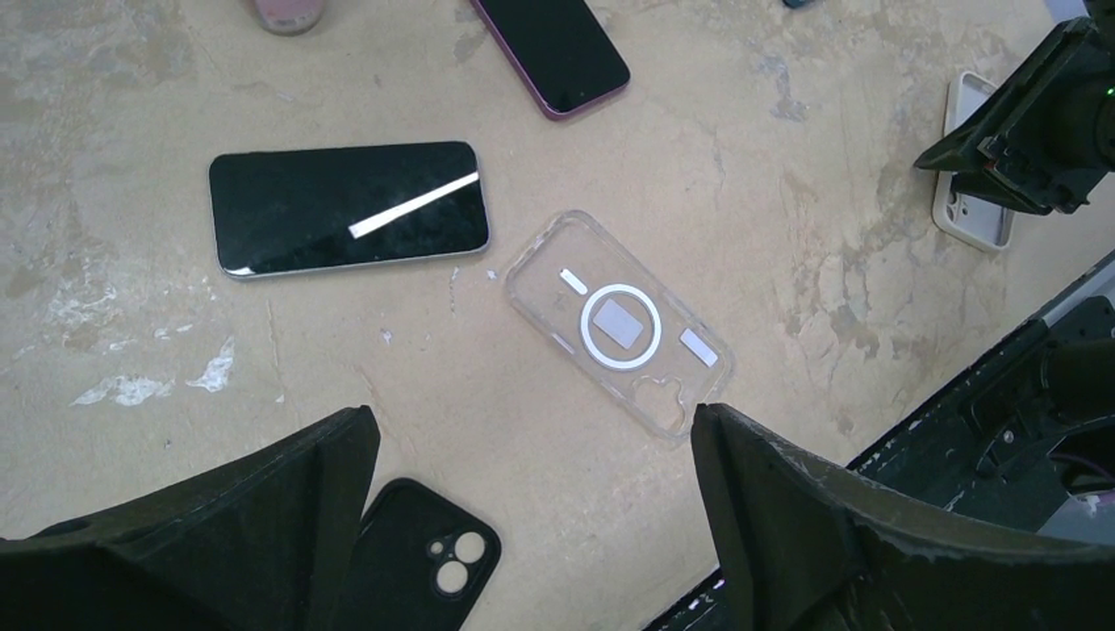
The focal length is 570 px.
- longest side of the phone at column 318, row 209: 14.4 centimetres
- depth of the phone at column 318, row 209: 31.3 centimetres
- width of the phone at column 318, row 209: 6.9 centimetres
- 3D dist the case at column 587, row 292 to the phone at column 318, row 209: 16.3 centimetres
